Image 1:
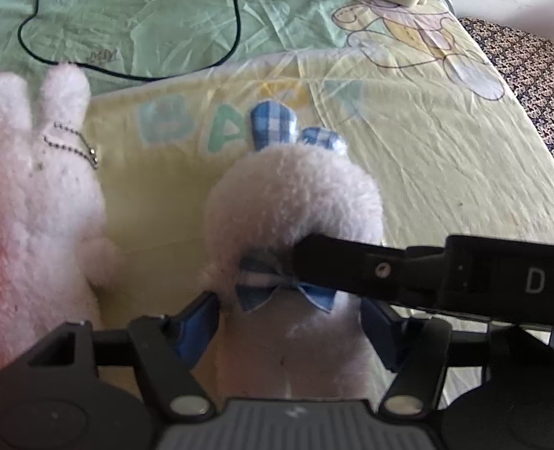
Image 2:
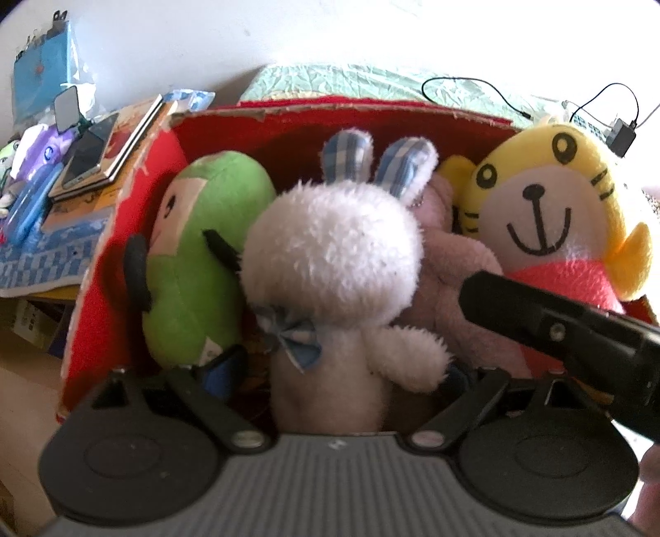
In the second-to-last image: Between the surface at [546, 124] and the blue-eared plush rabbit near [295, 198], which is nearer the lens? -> the blue-eared plush rabbit near [295, 198]
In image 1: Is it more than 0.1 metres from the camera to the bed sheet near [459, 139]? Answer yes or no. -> yes
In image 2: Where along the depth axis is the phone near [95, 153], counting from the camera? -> 0.303 metres
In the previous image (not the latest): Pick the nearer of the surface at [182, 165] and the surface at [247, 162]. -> the surface at [247, 162]
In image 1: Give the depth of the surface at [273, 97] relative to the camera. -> 0.242 metres
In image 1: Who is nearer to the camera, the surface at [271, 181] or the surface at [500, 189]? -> the surface at [271, 181]
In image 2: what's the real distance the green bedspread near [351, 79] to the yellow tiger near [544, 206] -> 0.435 metres
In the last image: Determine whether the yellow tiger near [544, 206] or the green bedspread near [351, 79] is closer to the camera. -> the yellow tiger
